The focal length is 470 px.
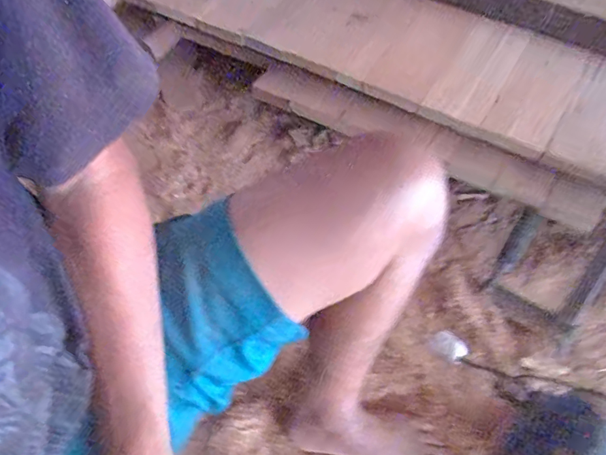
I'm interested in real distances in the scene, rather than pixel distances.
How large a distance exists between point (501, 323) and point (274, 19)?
0.79m

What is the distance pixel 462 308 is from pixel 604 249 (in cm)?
25.5

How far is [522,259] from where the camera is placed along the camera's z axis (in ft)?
2.57

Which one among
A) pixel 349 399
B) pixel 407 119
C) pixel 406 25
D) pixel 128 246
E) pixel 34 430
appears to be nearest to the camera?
pixel 34 430

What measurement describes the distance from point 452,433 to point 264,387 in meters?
0.27

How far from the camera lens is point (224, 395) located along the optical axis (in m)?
0.47

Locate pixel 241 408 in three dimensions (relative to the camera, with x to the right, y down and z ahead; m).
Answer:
(-0.089, 0.263, 0.668)

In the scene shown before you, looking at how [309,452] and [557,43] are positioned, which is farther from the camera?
[557,43]

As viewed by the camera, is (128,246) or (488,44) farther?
(488,44)

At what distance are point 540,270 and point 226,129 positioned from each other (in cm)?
68.2

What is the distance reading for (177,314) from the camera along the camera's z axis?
0.43 meters

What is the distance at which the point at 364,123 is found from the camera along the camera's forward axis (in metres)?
0.86

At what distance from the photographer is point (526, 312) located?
2.449 feet

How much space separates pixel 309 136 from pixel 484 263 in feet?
1.36

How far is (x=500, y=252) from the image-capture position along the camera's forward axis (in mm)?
805

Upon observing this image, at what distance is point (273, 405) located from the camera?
0.68 meters

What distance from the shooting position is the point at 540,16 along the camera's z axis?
82.5 centimetres

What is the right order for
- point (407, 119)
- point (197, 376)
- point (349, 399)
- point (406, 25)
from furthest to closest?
point (406, 25) → point (407, 119) → point (349, 399) → point (197, 376)

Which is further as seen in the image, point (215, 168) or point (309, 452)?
point (215, 168)

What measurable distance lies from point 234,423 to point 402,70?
809mm

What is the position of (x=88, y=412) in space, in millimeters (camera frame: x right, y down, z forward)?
(-155, 134, 335)

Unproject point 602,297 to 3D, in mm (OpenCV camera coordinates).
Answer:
(482, 112, 746)

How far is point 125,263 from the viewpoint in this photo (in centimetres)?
37.0
